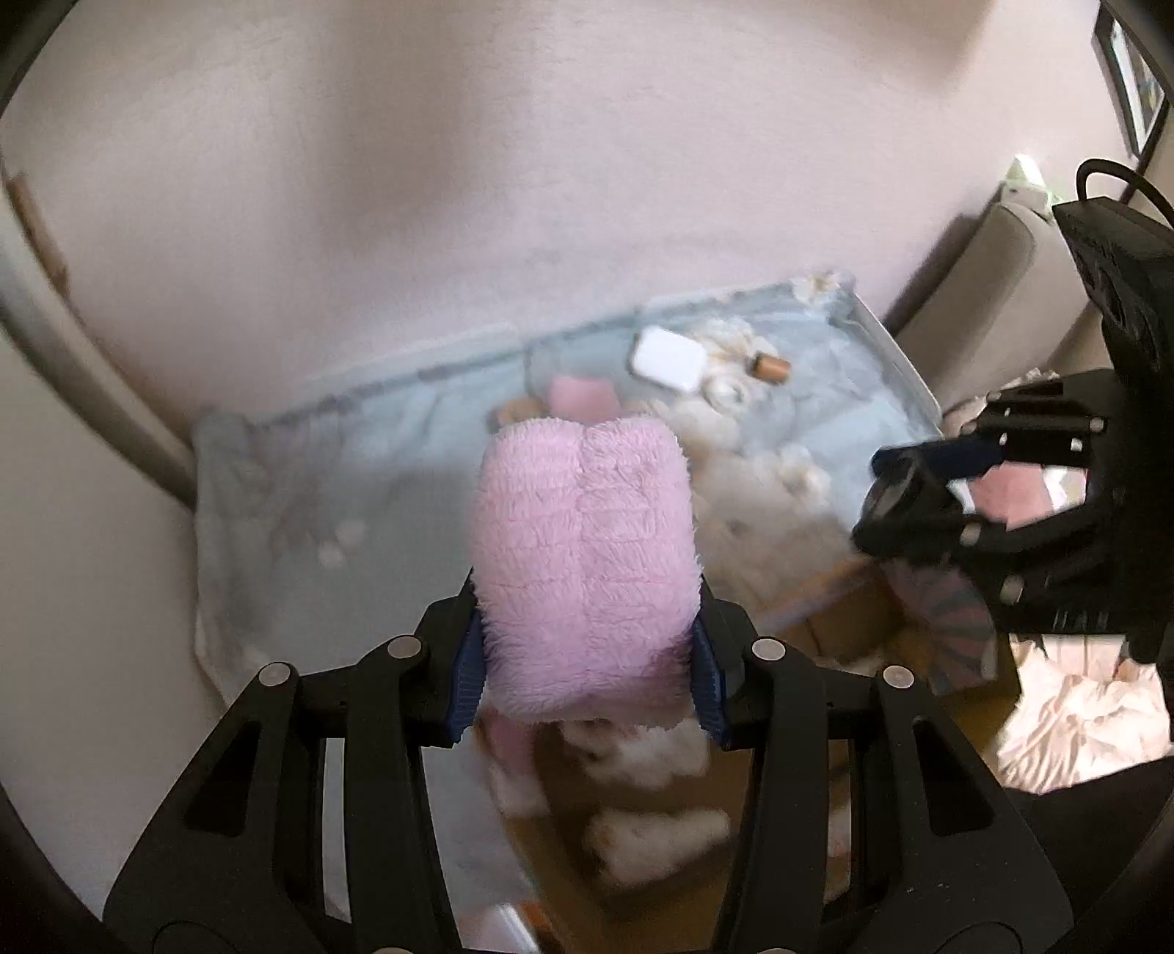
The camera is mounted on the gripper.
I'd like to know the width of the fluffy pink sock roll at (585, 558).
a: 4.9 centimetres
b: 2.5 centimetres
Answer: a
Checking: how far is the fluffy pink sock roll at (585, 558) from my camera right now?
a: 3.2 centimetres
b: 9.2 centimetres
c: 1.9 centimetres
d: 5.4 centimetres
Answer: b
